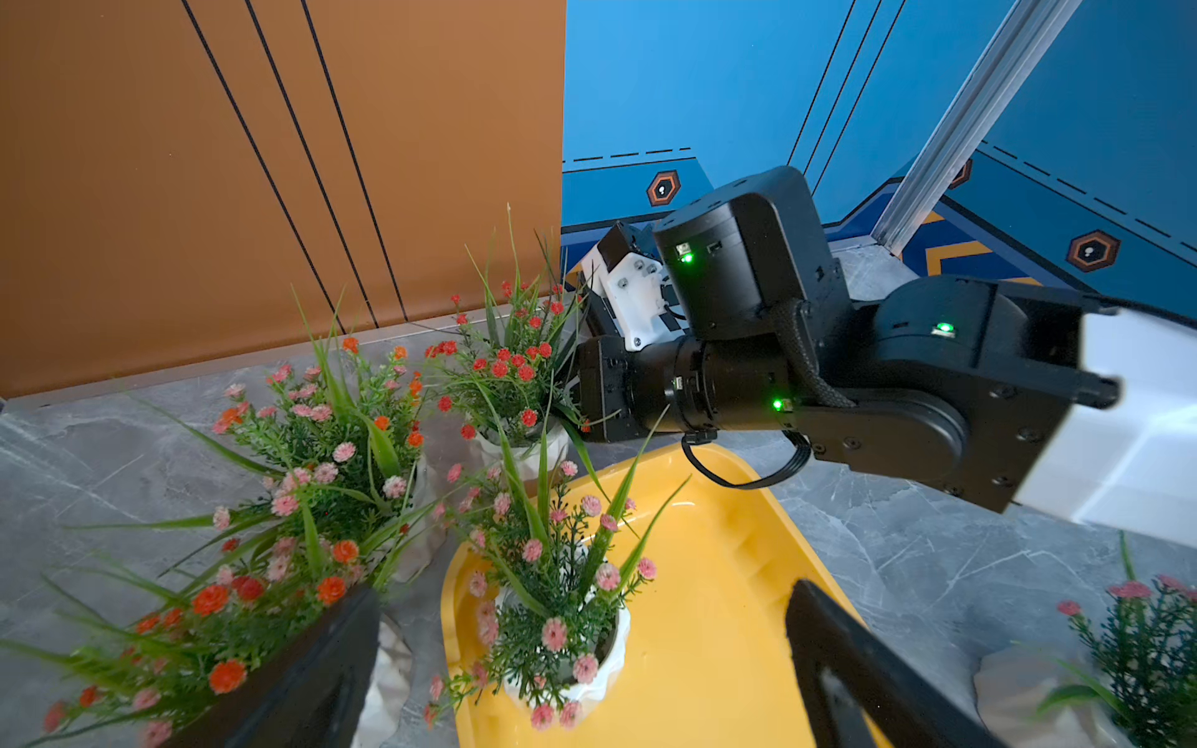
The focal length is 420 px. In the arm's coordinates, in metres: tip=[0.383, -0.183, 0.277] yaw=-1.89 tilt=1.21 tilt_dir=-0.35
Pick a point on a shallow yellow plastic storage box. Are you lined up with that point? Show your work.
Shallow yellow plastic storage box: pixel (704, 687)
Where the gripper would land, going straight down: (558, 694)
Offset right in the picture ≈ 0.109 m
Offset up in the picture ≈ 0.016 m
Picture right, in the arm's axes = (cos(yaw), sin(yaw)) = (cos(-1.89), sin(-1.89)) = (-0.314, -0.949)
Picture up, in the arm's axes = (-sin(yaw), cos(yaw)) = (0.949, -0.314)
Move = offset right × picture right + offset up × picture up = 0.109 × (-0.314, -0.949) + 0.016 × (0.949, -0.314) = (-0.019, -0.108) m
Goal = tip + move = (0.383, -0.183) + (-0.019, -0.108) = (0.364, -0.291) m
Distance to move = √((-0.019)² + (-0.108)²) = 0.110 m
Lined up (within 0.02 m)? 0.110 ≥ 0.02, so no
